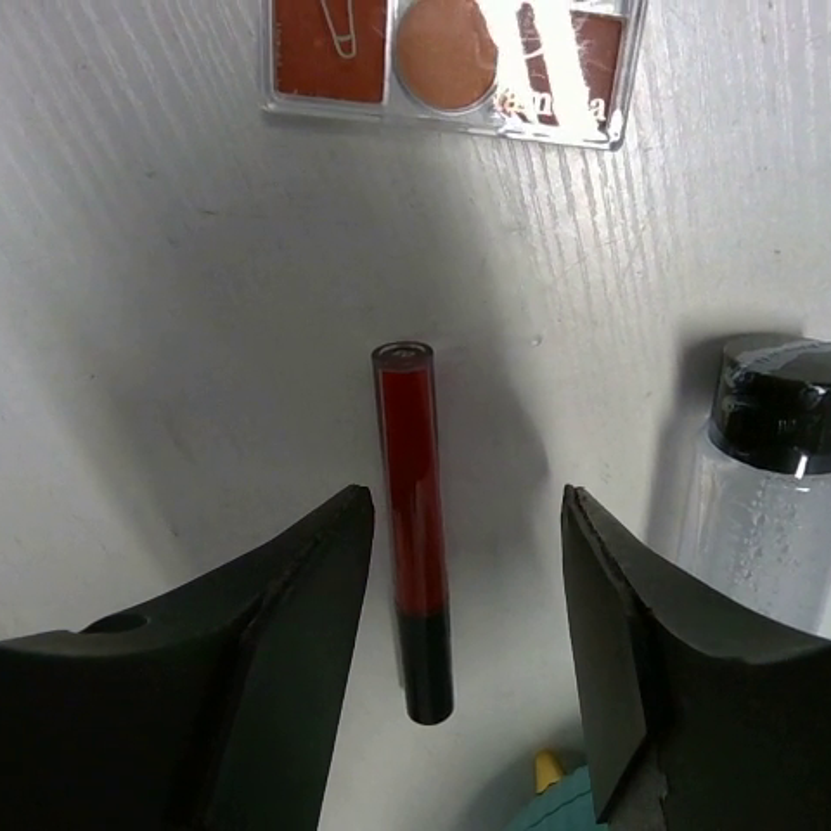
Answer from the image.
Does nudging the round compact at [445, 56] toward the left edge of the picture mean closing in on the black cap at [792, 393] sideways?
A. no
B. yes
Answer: A
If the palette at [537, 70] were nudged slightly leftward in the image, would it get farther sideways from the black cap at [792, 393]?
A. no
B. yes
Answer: B
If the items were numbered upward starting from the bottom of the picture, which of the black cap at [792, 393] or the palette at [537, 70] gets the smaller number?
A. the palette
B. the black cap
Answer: B
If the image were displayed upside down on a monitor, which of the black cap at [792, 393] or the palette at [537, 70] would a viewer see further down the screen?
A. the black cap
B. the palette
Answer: B
